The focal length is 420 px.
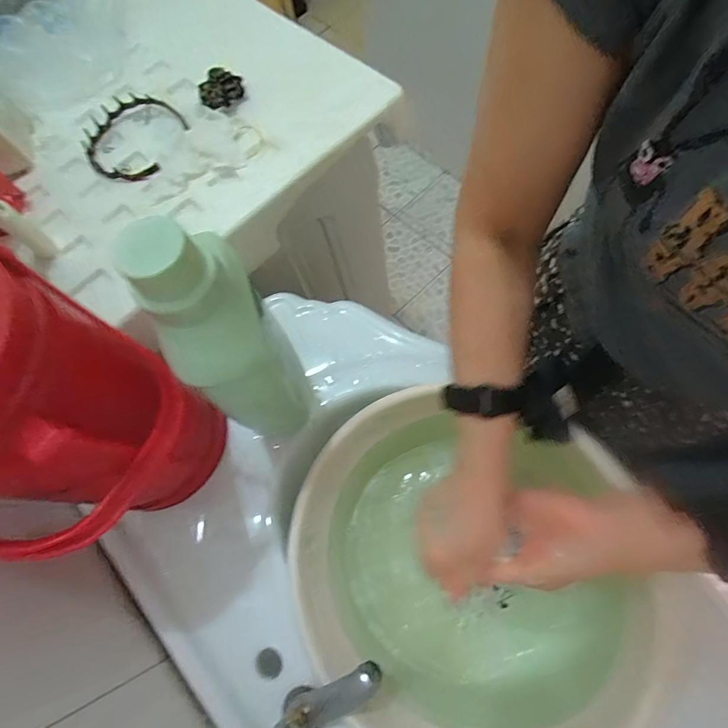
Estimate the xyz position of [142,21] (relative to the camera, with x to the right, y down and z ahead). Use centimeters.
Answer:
(-39.6, -61.1, 75.4)

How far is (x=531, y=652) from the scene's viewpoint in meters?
0.44

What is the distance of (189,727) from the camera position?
39.3 centimetres

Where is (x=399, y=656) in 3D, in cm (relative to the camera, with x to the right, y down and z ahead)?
(3.9, 31.4, 45.5)

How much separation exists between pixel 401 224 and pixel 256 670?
146.4 centimetres

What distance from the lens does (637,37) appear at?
0.17 meters

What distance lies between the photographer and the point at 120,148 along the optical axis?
2.113ft

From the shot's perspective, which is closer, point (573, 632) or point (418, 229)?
point (573, 632)

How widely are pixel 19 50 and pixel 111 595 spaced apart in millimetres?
852

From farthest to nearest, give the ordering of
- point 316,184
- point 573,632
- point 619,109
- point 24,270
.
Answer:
point 316,184
point 573,632
point 24,270
point 619,109

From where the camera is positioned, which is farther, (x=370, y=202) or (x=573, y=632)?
(x=370, y=202)

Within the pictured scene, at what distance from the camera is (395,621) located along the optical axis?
1.547 ft

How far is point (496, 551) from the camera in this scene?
0.35m

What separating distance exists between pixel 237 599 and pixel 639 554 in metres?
0.39

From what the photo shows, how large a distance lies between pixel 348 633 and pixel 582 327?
396 millimetres

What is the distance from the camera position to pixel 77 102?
2.280 ft

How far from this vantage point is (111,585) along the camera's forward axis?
0.45 m

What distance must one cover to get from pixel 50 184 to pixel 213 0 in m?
0.52

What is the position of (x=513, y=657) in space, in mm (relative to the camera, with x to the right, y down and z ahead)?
(156, 306, 440)

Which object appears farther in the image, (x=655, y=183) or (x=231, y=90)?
(x=231, y=90)

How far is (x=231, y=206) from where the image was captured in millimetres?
569

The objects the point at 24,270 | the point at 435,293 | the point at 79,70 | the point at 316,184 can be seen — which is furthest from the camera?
the point at 435,293

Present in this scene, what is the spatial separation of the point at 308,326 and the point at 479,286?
0.950ft
